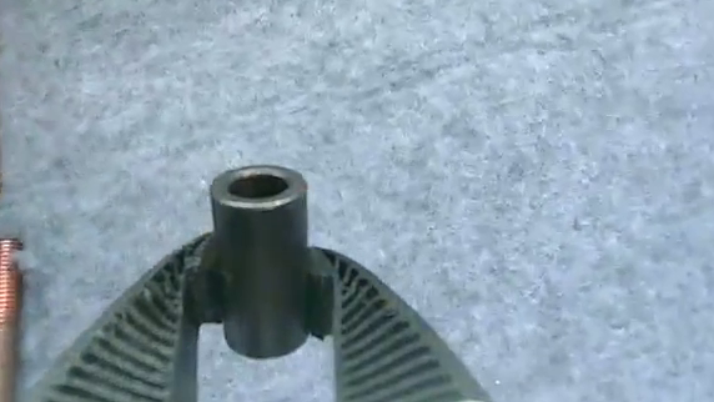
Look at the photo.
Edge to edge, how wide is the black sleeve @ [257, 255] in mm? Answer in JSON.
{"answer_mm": 21}
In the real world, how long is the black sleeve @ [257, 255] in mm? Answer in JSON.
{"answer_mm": 38}
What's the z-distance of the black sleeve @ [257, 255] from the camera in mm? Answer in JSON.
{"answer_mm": 106}
